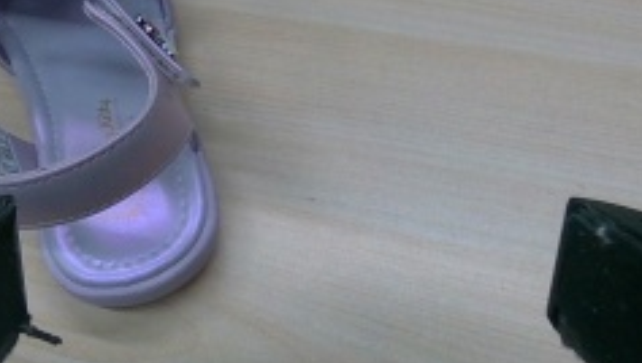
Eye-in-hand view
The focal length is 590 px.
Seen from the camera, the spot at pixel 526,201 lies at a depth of 7.6 inches.
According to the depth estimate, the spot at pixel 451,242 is 7.2 inches from the camera.
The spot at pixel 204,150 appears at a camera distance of 7.8 inches.
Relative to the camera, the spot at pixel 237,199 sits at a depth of 7.4 inches.
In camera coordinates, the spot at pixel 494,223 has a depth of 7.4 inches.
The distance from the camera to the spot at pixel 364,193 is 7.5 inches.
